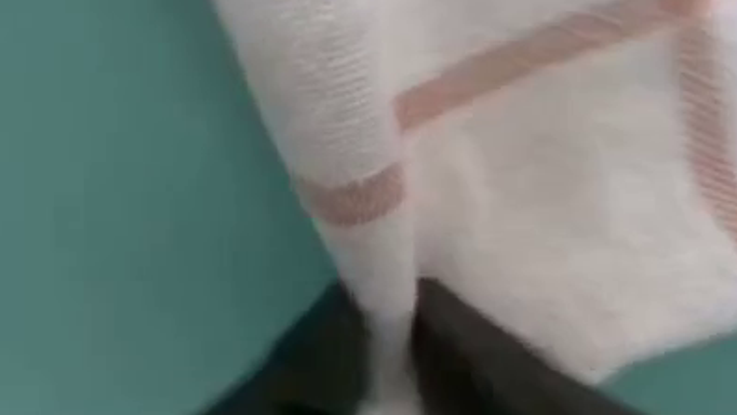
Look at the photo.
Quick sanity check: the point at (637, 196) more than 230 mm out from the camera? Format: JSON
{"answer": false}
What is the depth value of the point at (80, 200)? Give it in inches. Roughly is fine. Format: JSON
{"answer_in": 5}
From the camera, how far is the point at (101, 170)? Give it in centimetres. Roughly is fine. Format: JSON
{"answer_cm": 12}
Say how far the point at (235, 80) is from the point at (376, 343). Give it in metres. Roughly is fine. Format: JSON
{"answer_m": 0.06}
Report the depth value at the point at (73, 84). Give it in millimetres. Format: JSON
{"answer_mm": 116}
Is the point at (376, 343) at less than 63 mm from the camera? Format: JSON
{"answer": false}
